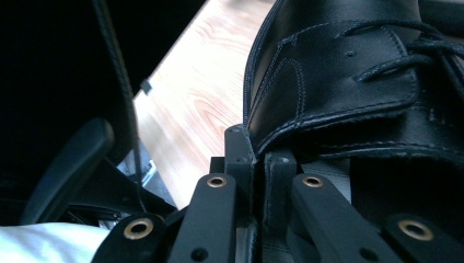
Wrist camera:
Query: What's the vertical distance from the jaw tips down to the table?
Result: The tips are 158 millimetres up.
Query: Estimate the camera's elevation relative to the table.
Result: It's 249 millimetres up.
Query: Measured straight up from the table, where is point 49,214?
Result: It's 90 millimetres up.
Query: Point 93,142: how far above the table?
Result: It's 90 millimetres up.
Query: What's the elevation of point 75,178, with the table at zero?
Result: Its height is 89 millimetres.
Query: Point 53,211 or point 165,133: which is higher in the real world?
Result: It's point 53,211.
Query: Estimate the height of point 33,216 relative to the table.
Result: It's 103 millimetres up.
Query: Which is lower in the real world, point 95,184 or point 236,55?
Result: It's point 236,55.
